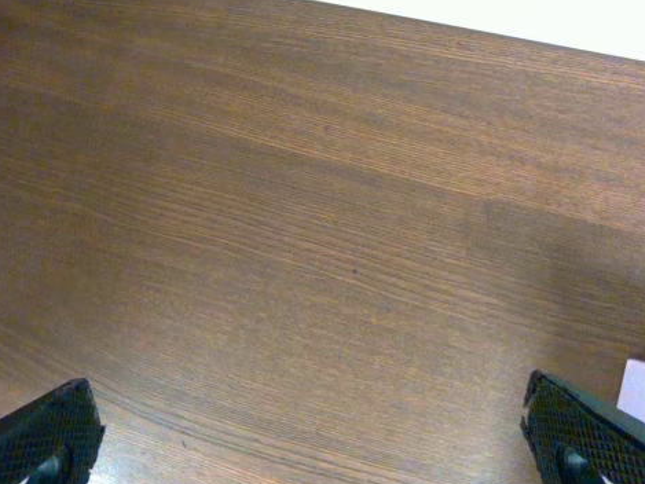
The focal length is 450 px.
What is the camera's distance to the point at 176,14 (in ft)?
1.45

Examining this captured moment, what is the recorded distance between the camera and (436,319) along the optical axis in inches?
14.96

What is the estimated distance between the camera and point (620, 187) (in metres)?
0.38

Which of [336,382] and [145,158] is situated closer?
[336,382]

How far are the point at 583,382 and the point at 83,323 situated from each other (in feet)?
1.45

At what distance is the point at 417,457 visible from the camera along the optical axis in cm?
36.9

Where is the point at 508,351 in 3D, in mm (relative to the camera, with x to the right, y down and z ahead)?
(154, 91, 371)

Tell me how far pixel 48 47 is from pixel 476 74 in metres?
0.43

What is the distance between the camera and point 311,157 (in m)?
0.41

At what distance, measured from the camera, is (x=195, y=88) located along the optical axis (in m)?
0.43

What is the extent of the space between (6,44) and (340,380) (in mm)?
483

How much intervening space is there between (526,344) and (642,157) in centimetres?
18.8

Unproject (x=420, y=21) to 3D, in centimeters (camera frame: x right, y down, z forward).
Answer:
(9.1, -20.5, 41.4)

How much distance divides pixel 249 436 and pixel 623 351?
319 millimetres

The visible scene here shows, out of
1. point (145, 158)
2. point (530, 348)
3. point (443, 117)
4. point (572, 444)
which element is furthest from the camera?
point (145, 158)

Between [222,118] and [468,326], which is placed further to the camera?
[222,118]

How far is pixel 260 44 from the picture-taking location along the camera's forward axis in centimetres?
42.9

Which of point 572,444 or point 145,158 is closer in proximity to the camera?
point 572,444

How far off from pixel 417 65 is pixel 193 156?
0.738 feet

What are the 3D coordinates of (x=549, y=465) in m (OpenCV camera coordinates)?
(0.044, 0.044, 0.087)

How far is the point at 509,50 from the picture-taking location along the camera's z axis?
40.2cm

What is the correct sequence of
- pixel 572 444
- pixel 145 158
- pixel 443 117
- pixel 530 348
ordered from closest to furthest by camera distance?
1. pixel 572 444
2. pixel 530 348
3. pixel 443 117
4. pixel 145 158

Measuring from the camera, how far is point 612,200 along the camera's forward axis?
1.236 ft
